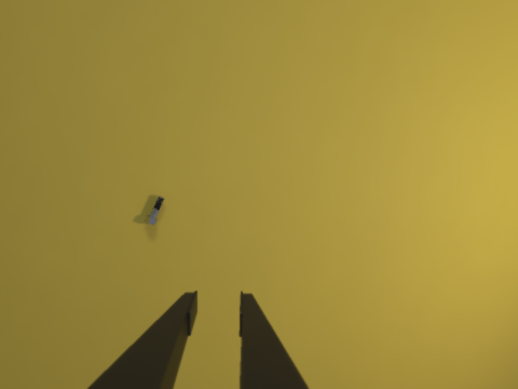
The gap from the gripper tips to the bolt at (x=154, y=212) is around 131 millimetres.
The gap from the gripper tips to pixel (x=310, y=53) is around 225 millimetres.
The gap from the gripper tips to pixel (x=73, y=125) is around 155 millimetres.
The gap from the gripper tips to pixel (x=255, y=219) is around 164 millimetres.
